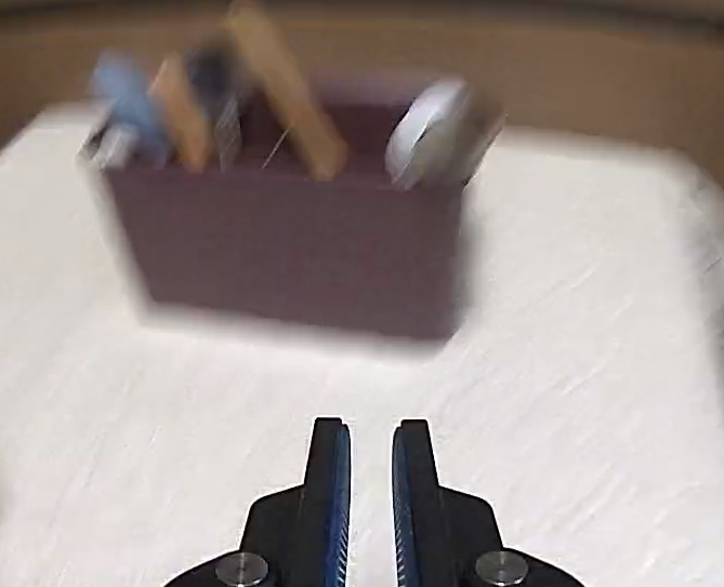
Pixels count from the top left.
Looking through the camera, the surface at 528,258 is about 15 in away.
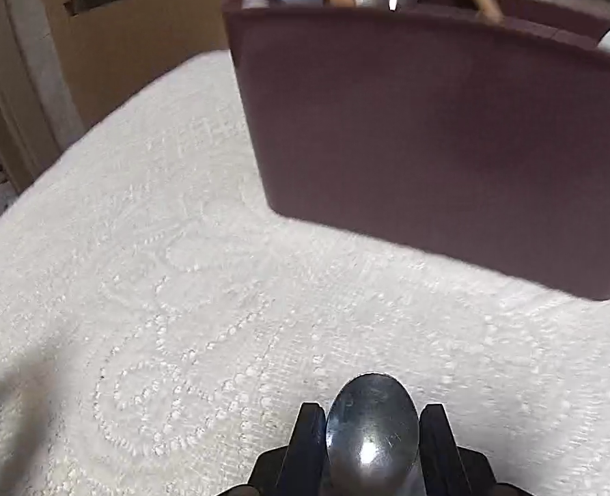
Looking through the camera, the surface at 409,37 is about 5 in away.
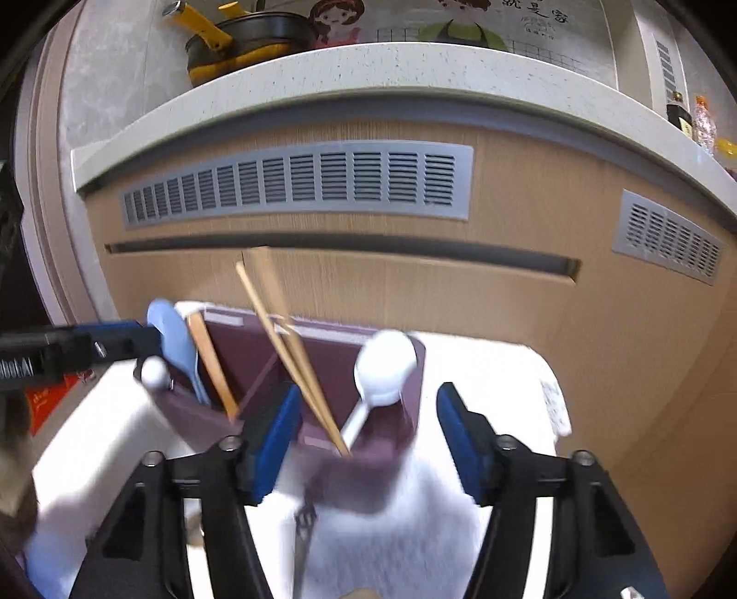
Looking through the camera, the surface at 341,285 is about 14 in away.
